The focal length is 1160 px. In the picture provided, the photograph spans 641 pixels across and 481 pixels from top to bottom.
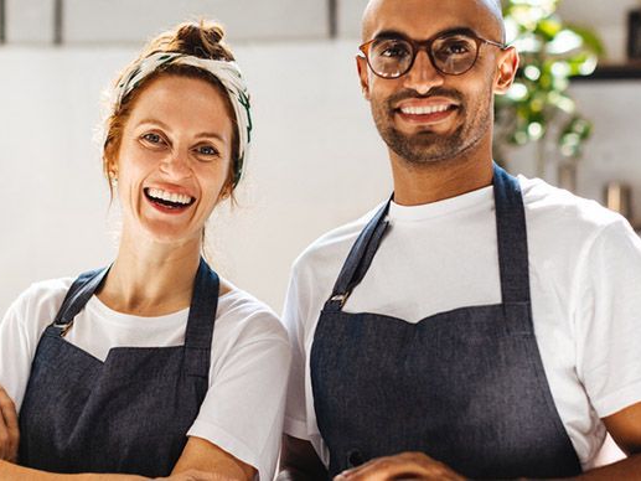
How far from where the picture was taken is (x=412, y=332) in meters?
1.83

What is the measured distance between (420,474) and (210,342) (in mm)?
460

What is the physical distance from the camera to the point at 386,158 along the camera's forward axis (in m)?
4.33

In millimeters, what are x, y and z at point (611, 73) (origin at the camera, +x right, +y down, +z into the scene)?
(1303, -746, 5202)

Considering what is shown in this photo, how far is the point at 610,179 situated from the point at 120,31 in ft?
7.77

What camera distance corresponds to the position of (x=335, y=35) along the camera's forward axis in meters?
4.46

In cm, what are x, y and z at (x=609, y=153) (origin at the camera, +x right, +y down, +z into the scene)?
(136, -41, 546)

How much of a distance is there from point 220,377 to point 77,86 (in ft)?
10.2

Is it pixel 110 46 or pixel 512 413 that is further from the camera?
pixel 110 46

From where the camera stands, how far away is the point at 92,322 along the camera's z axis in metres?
1.98

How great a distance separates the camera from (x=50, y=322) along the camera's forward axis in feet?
6.55

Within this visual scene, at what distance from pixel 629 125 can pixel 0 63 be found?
2.86 metres

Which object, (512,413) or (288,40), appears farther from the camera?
(288,40)

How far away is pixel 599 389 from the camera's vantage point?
168 centimetres

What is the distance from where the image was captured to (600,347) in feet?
5.50

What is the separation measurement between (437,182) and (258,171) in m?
2.56

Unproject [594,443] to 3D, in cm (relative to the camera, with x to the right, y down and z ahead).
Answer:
(42, 31, 180)

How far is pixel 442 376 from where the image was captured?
1.80m

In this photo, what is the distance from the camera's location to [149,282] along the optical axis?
198cm

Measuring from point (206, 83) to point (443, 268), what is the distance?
1.63ft
